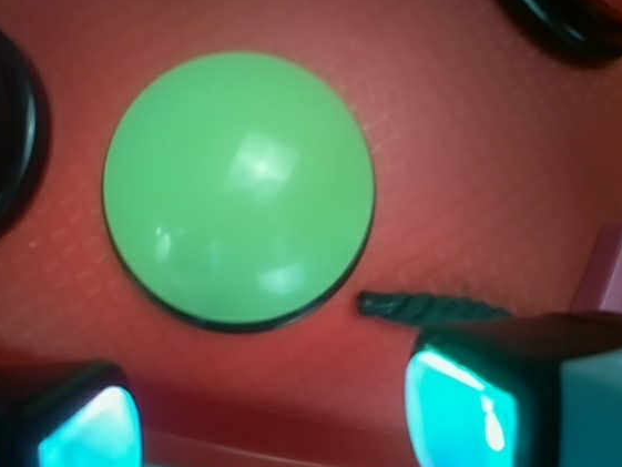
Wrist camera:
If I'm looking through this camera, how far away is the green button at (237,189)? In centimetres, please. Just the number.
Answer: 9.0
Where along the depth axis is point (473,225), counting from the camera? In centimetres, please. Just the number.
Answer: 13.7
Is point (348,43) in front of point (18,260), as seen from the camera? True or false?
Answer: false
please estimate depth for point (322,435)
In centimetres, please. Just the number.
Answer: 12.2
If you measured from the camera, would point (276,462) or point (532,172) be closer?
Answer: point (276,462)
In the actual world, the green button at (237,189) is how far from point (276,462)? In centimetres, please. Just the number.
Answer: 8.8
how far between point (473,225) and point (18,260)
In centimetres, please. Just the number.
Answer: 15.8
